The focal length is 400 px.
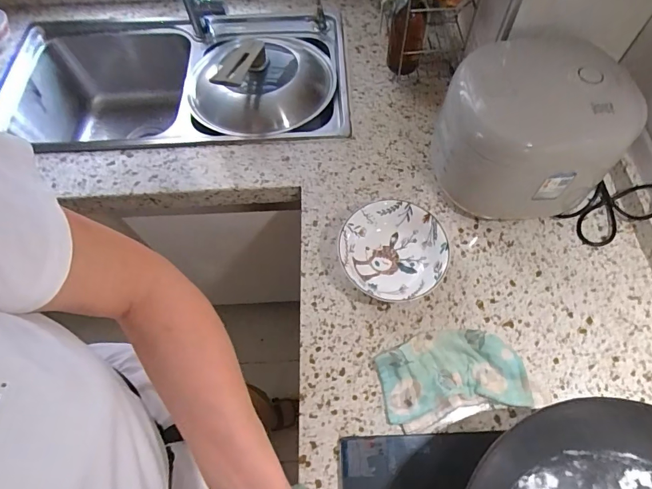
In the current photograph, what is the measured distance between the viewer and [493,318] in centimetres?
60.8

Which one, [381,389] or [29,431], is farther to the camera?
[381,389]

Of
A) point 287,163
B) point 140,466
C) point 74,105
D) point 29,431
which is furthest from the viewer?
point 74,105

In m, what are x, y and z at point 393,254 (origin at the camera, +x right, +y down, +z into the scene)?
(0.113, 0.016, 0.656)

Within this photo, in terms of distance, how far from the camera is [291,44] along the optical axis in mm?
879

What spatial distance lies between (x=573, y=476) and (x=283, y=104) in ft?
2.527

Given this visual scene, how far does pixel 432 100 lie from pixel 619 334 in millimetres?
541

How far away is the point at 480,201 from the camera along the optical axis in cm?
62.8

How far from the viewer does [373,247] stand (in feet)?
2.175

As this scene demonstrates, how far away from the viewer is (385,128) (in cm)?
78.2

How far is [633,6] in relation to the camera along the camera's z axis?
23.46 inches

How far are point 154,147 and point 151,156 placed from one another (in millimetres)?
19

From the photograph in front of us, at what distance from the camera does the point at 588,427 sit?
0.419 m

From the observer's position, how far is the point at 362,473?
1.707 ft

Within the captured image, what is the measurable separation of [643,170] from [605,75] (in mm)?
223

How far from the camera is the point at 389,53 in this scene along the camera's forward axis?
0.824 metres

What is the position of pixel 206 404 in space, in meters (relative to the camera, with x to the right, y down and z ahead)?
(-0.098, 0.132, 0.336)

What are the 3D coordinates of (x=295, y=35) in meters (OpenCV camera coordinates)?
(-0.071, -0.500, 0.937)

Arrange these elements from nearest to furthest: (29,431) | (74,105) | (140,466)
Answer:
1. (29,431)
2. (140,466)
3. (74,105)

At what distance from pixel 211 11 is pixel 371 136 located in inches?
18.28

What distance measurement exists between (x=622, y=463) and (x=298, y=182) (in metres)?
0.604

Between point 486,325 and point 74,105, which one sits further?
point 74,105

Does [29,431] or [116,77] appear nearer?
[29,431]
